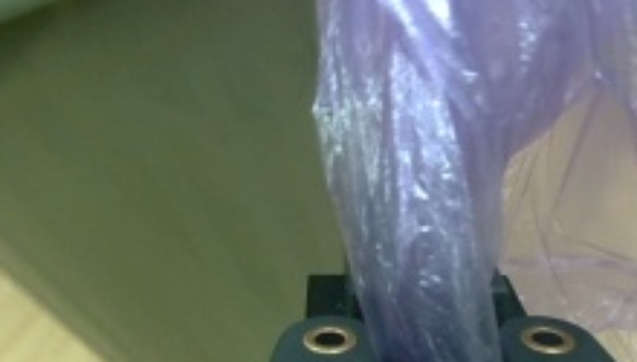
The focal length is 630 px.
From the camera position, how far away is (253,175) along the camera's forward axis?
0.185 meters

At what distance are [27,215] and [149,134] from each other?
47 mm

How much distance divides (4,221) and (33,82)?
54 mm

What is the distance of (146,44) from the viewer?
0.155m

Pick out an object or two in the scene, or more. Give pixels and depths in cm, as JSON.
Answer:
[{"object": "green bin", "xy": [96, 178], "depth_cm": 17.6}, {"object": "bunched purple bag", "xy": [432, 322], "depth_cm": 8.0}]

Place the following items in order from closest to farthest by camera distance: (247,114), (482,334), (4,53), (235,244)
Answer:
(482,334), (4,53), (247,114), (235,244)

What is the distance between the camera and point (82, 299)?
8.42 inches

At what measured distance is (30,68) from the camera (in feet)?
0.498

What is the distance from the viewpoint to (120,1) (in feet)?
0.480

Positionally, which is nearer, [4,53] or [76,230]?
[4,53]

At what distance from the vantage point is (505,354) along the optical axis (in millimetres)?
74

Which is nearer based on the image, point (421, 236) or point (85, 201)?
point (421, 236)

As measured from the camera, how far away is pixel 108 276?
0.203 m

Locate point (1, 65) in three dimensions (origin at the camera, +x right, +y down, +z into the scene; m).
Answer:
(-0.072, -0.026, 0.150)

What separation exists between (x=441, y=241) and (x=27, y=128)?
12.2cm

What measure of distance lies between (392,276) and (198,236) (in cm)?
11.9

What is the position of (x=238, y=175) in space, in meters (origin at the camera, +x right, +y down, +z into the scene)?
(-0.023, -0.001, 0.184)

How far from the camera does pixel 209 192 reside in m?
0.185
